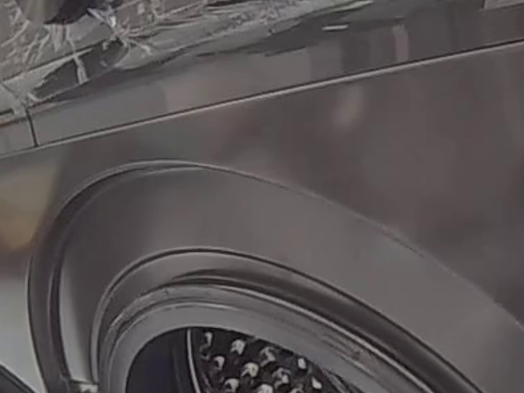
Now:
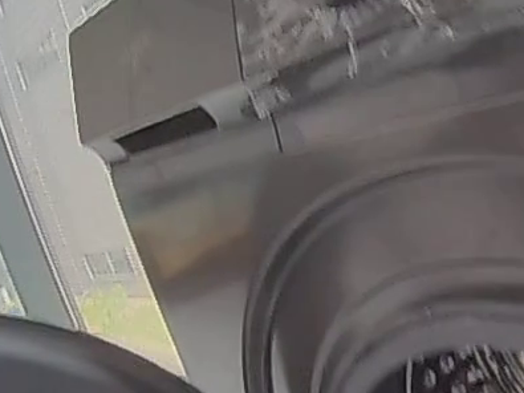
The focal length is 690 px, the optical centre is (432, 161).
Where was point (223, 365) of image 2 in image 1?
[16, 338]
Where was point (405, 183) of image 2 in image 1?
[135, 180]
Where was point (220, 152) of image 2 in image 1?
out of view
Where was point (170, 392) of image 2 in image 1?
out of view
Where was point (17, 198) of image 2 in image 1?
out of view
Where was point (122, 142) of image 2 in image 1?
out of view
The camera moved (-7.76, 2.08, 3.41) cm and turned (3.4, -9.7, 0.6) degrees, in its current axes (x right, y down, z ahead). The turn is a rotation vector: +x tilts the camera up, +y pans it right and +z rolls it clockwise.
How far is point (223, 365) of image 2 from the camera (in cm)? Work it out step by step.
Same point in image 1: (16, 338)
Lens distortion: too large to triangulate
Estimated depth ≈ 46.3 cm
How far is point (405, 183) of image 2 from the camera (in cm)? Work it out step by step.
Same point in image 1: (135, 180)
Lens distortion: too large to triangulate
Estimated depth ≈ 31.1 cm
